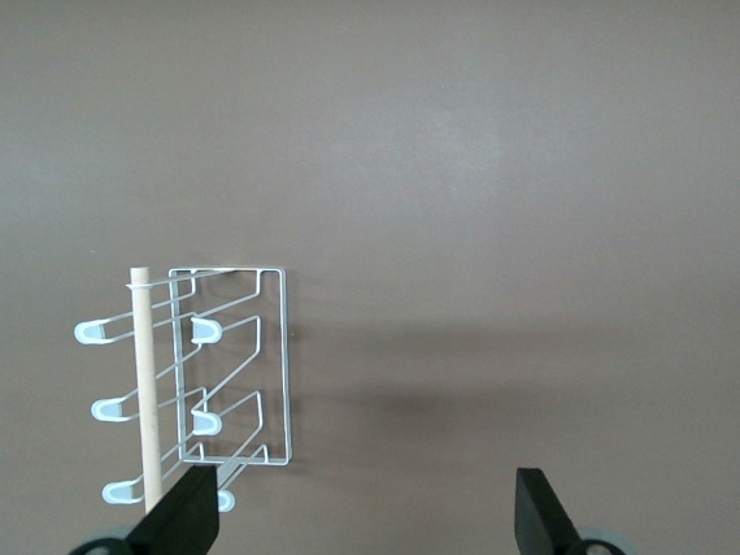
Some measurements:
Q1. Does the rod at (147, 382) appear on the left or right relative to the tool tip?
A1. left

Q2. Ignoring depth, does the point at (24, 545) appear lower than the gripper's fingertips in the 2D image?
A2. yes

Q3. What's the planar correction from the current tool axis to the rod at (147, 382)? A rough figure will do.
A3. 191 mm left, 35 mm down

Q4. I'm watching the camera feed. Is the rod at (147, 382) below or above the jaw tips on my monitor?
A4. above

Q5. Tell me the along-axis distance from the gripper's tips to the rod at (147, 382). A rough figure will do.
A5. 229 mm

